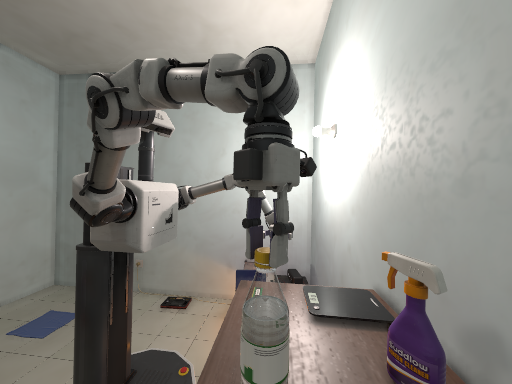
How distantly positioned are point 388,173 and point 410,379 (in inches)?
20.11

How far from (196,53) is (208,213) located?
1.607 m

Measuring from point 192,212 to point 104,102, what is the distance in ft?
6.390

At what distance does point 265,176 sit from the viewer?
0.236m

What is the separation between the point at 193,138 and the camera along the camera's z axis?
221.2cm

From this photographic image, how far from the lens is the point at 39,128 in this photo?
2210 mm

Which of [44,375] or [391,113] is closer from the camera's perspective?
[391,113]

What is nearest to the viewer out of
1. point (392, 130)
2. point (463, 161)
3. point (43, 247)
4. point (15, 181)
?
point (463, 161)

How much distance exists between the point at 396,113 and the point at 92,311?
1273 mm

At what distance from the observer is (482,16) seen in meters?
0.353

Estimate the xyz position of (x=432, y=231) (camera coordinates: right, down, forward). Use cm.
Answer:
(40.0, 8.9, 45.6)

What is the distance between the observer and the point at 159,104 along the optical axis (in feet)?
1.116

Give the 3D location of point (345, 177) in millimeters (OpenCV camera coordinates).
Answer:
(469, -76, 1054)

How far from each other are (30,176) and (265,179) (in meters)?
3.075

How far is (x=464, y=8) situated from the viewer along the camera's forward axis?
1.274 feet

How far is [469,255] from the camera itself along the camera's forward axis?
0.367 meters

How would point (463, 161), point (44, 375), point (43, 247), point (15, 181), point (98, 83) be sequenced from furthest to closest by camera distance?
point (43, 247) → point (15, 181) → point (44, 375) → point (463, 161) → point (98, 83)

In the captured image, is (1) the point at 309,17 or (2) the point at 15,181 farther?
(2) the point at 15,181

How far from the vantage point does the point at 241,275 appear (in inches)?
67.24

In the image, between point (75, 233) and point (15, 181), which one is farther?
point (75, 233)

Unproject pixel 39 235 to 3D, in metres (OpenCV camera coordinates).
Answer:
(-2.404, 0.483, 2.233)

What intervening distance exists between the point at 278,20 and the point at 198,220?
194.3 centimetres

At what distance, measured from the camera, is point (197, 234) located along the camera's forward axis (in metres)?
2.203
